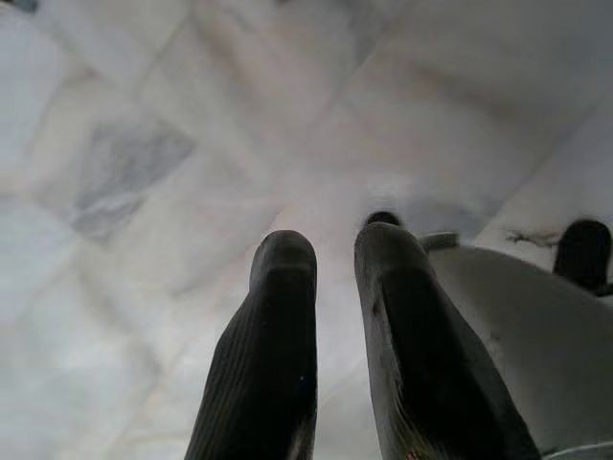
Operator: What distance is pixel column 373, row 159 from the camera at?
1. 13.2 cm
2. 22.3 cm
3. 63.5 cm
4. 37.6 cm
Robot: 3. 63.5 cm
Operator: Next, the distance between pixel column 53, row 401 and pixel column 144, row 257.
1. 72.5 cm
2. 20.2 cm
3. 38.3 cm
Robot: 3. 38.3 cm
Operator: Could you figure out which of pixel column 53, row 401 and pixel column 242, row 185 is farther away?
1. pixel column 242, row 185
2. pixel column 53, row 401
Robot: 2. pixel column 53, row 401
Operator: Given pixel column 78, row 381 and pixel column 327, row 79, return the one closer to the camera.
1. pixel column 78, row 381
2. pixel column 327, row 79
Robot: 2. pixel column 327, row 79
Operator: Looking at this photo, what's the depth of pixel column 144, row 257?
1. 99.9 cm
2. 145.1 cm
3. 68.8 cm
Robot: 3. 68.8 cm
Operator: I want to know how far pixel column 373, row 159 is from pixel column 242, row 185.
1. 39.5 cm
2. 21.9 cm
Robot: 2. 21.9 cm
